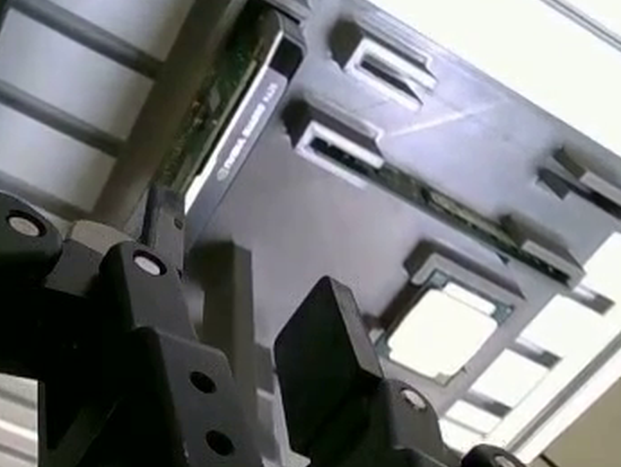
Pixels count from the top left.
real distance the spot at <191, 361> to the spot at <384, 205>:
10 inches
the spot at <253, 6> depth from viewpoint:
10 inches
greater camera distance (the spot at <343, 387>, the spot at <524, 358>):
the spot at <524, 358>
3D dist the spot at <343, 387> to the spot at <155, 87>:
8 inches
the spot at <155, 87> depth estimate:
12 inches
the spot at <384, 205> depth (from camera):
13 inches
